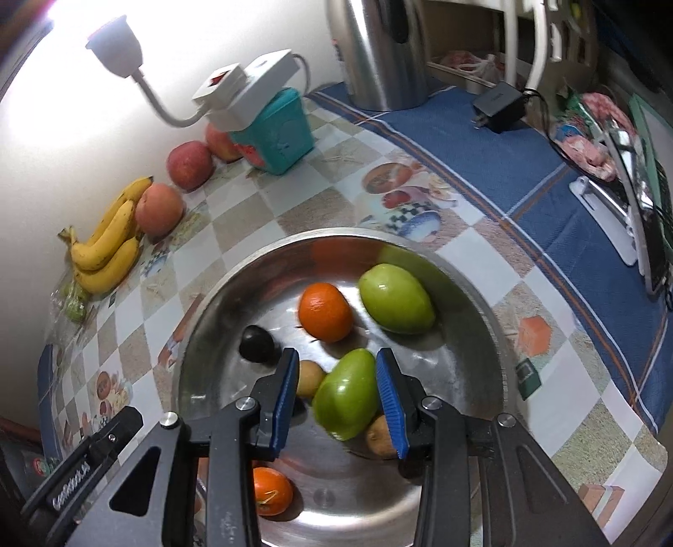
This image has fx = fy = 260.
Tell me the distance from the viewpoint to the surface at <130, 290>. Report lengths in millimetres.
Approximately 274 mm.
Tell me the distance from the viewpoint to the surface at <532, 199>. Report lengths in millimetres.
Approximately 185 mm.
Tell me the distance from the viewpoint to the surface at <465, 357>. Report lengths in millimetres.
Approximately 146 mm.
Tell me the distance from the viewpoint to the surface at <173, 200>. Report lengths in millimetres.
Approximately 276 mm.
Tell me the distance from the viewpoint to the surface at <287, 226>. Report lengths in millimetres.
Approximately 238 mm.
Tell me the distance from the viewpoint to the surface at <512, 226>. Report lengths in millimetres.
Approximately 181 mm.
